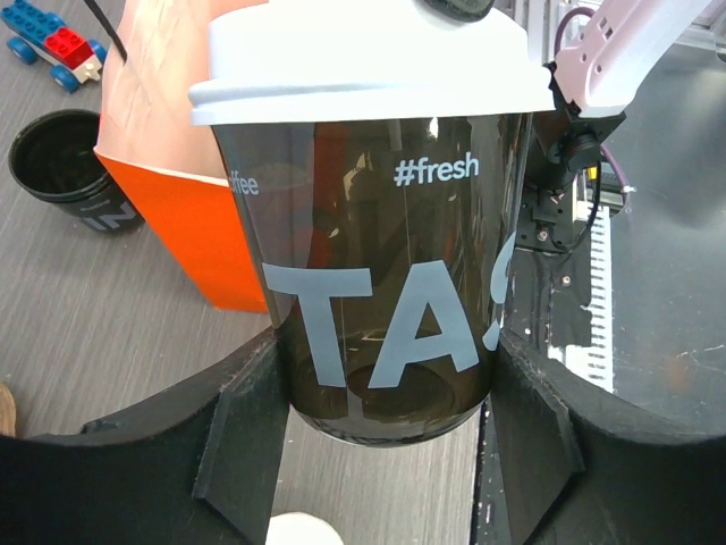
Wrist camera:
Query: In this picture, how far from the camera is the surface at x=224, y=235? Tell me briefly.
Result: The depth of the surface at x=224, y=235 is 317 mm.
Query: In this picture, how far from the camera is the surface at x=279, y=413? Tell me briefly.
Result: The depth of the surface at x=279, y=413 is 131 mm.
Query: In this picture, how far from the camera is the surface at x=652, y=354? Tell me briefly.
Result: The depth of the surface at x=652, y=354 is 491 mm.
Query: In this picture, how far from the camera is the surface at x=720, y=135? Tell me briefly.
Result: The depth of the surface at x=720, y=135 is 597 mm.
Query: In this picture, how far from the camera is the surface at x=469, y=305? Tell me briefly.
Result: The depth of the surface at x=469, y=305 is 109 mm.
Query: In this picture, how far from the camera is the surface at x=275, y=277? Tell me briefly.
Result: The depth of the surface at x=275, y=277 is 112 mm.
